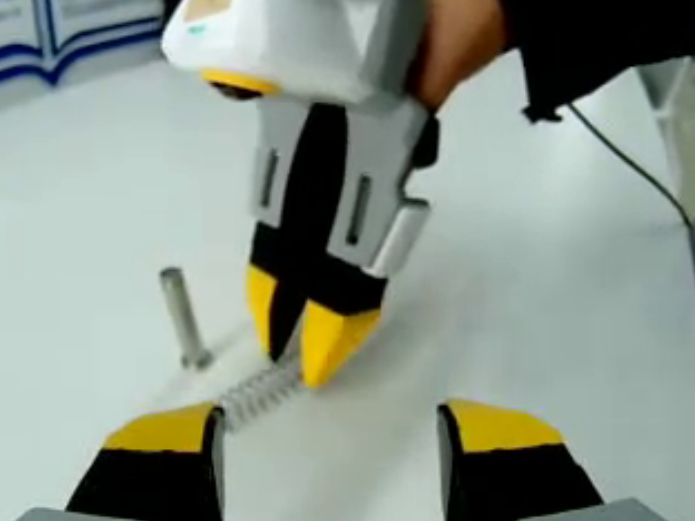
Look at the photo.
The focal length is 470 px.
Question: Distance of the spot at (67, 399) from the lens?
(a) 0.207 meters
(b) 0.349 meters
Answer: a

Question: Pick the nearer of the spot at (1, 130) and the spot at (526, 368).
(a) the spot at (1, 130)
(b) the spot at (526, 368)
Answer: b

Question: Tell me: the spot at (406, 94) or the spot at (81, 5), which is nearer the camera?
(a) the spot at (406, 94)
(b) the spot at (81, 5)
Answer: a

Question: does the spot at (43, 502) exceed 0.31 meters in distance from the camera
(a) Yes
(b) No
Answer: b

